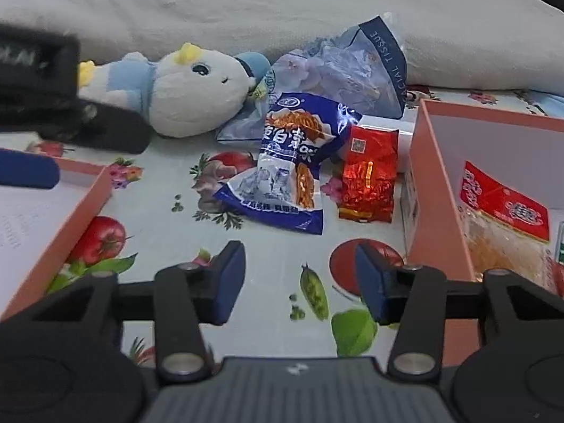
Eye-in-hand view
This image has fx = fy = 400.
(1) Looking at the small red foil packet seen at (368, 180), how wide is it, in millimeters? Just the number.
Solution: 56
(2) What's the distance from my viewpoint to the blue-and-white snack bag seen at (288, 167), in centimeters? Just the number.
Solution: 40.1
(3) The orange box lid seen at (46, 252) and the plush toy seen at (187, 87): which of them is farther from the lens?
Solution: plush toy
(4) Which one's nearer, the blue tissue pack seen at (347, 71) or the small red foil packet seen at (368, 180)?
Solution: small red foil packet
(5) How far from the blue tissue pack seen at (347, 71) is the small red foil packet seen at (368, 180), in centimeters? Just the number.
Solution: 15.2
